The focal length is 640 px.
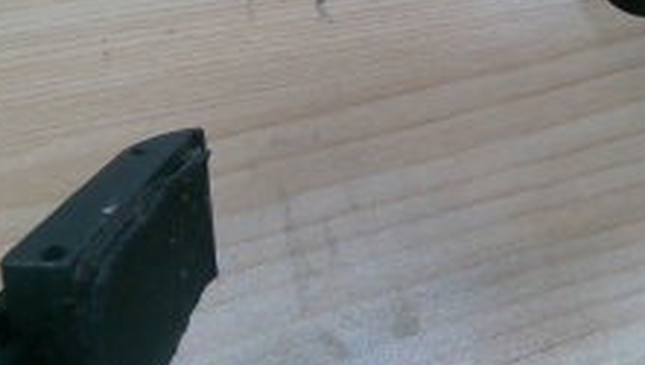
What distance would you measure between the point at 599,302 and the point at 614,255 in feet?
0.041

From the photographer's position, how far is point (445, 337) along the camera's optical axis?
0.138 metres

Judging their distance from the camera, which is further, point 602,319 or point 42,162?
point 42,162

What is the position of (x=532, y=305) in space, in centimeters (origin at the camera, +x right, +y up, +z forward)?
(4.7, -2.7, 14.0)

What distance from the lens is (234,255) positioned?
0.501ft

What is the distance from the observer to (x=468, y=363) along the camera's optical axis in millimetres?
135

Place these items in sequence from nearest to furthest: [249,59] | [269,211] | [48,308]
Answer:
[48,308]
[269,211]
[249,59]

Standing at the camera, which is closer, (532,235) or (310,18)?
(532,235)

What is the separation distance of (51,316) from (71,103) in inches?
4.89

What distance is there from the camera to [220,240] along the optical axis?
15.5 centimetres

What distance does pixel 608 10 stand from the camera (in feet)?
0.600

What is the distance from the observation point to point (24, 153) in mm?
173

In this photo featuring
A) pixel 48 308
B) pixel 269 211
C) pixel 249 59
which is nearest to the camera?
pixel 48 308

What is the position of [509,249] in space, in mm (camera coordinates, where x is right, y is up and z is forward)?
(44, -16, 147)

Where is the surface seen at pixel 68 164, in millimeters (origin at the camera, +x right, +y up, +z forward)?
(-64, 5, 170)

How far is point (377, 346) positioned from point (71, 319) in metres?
0.082

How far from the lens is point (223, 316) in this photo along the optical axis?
0.145m

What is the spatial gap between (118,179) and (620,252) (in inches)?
4.49

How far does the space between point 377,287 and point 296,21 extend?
0.285 ft

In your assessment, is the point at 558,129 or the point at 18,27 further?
the point at 18,27

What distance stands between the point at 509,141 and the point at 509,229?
2.6cm

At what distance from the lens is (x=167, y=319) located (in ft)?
0.282

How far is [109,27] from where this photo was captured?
0.194 meters
